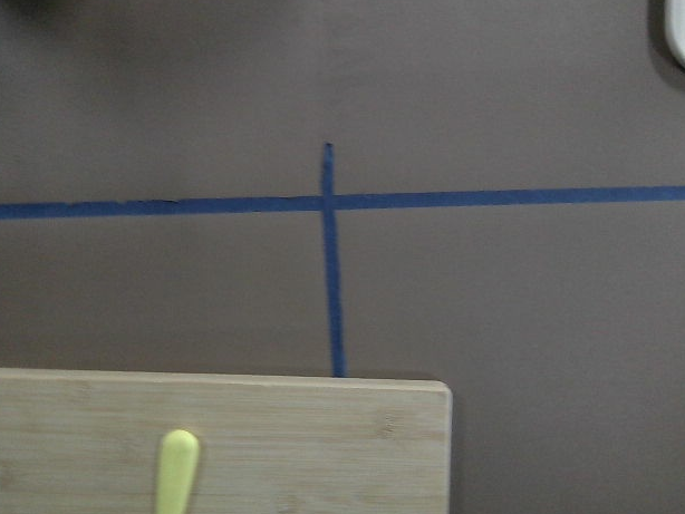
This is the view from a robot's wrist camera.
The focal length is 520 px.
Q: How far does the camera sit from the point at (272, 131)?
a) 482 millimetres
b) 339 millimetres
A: b
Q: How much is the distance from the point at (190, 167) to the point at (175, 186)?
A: 16 millimetres
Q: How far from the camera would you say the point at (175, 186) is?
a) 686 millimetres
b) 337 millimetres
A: b
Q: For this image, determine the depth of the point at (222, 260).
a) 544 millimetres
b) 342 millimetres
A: b
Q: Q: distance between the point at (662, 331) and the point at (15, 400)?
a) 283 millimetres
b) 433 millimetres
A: b
